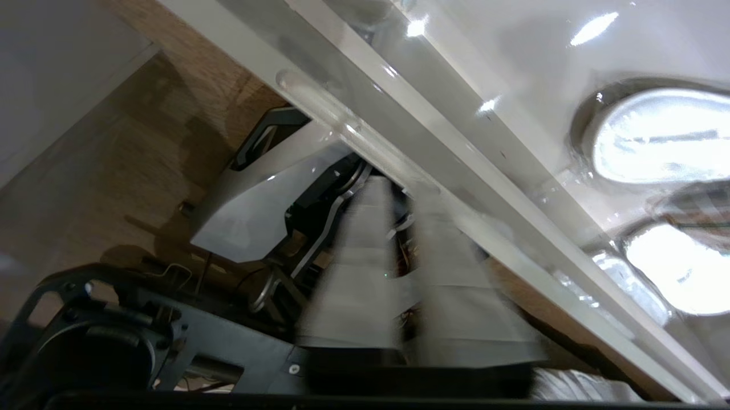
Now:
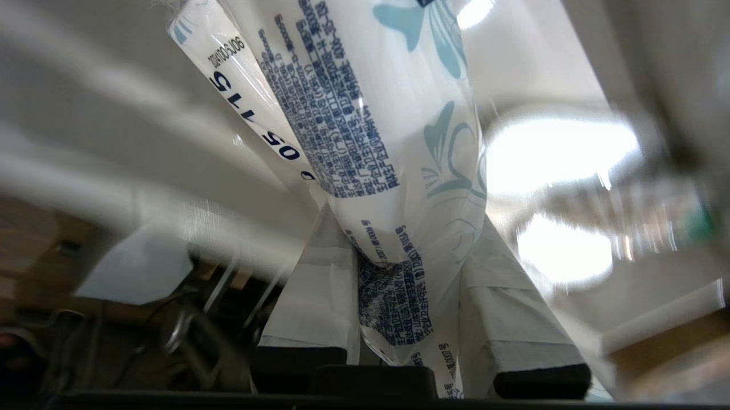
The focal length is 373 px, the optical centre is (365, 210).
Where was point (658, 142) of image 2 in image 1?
out of view
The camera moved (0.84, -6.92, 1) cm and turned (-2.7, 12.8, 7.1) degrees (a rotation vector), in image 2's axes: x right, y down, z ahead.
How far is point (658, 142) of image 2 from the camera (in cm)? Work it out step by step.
In image 1: out of view, so can't triangulate
Depth ≈ 48.9 cm
